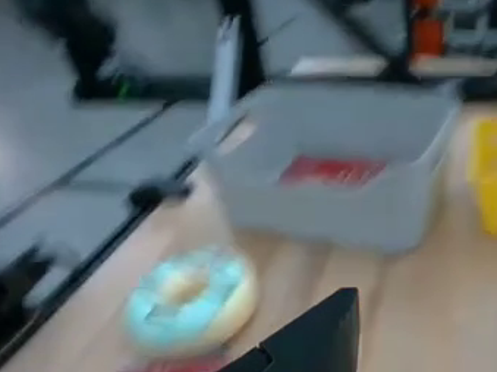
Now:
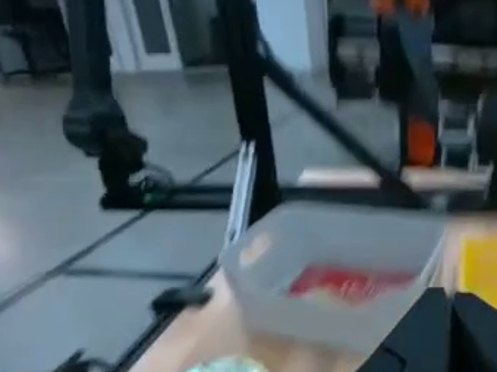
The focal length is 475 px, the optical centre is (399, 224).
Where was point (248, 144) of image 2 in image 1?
[231, 20]
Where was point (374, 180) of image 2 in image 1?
[377, 68]
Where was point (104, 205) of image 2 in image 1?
[79, 95]
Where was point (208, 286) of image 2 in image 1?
[189, 179]
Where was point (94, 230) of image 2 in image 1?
[93, 142]
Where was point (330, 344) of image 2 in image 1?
[325, 237]
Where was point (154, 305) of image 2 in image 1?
[131, 200]
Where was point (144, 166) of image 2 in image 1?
[114, 53]
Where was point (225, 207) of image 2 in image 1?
[208, 98]
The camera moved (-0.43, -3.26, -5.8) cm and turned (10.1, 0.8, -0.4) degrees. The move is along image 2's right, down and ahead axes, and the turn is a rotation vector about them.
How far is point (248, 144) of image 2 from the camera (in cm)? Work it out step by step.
Same point in image 1: (231, 20)
Lens distortion: small
Corrected for the turn = (231, 20) rotated by (-10.1, -0.8, 0.4) degrees = (234, 111)
Parallax in y = 111 − 144 = -33 px
Pixels from centre = 111 − 224 = -113 px
Depth = (focal length × move down − pixels from centre × move ahead) ÷ parallax = (475 × (-3.26) − (-113) × (-5.8)) ÷ (-33) = (-1548.5 − 655.4) ÷ (-33) = -2203.9 ÷ (-33) = 66.8 cm
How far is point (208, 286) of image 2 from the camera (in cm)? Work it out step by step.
Same point in image 1: (189, 179)
Lens distortion: small
Corrected for the turn = (189, 179) rotated by (-10.1, -0.8, 0.4) degrees = (181, 261)
Parallax in x = 181 − 208 = -27 px
Pixels from centre = 181 − 399 = -218 px
Depth = (focal length × move right − pixels from centre × move ahead) ÷ parallax = (475 × (-0.43) − (-218) × (-5.8)) ÷ (-27) = (-204.25 − 1264.4) ÷ (-27) = -1468.65 ÷ (-27) = 54.4 cm
